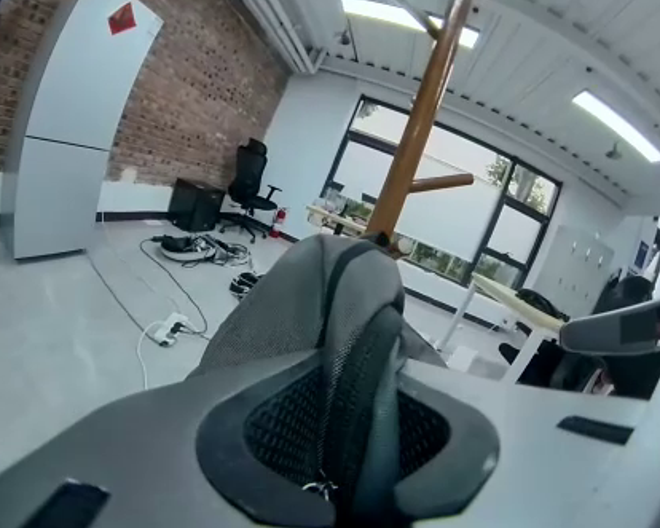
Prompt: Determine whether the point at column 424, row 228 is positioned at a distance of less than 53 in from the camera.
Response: no

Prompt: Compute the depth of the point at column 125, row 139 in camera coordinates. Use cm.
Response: Approximately 146.4 cm.

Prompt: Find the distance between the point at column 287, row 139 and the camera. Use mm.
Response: It's 3240 mm away.

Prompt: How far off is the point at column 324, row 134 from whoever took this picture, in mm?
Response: 3163 mm, roughly.

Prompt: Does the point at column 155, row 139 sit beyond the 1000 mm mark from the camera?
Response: yes

